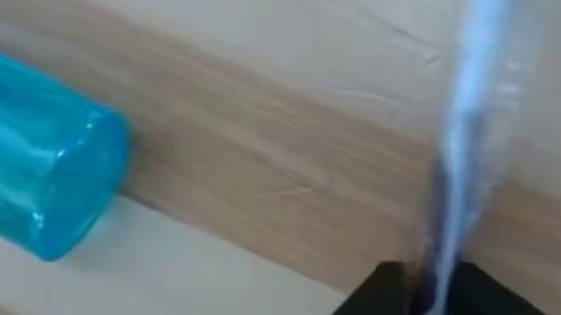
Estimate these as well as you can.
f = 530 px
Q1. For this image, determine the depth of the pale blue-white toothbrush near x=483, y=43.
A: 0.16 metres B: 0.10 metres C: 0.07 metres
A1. B: 0.10 metres

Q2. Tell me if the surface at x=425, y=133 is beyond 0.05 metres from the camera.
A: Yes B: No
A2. A: Yes

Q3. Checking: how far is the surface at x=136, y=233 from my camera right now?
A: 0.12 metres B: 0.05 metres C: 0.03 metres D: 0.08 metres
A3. A: 0.12 metres

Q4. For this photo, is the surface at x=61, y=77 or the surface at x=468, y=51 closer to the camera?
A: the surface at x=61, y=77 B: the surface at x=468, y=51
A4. B: the surface at x=468, y=51

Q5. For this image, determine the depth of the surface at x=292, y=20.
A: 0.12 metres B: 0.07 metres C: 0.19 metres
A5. A: 0.12 metres

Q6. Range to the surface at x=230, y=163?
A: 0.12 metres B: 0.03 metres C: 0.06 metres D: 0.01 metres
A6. A: 0.12 metres

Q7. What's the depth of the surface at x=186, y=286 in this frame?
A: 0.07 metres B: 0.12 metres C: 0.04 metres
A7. B: 0.12 metres

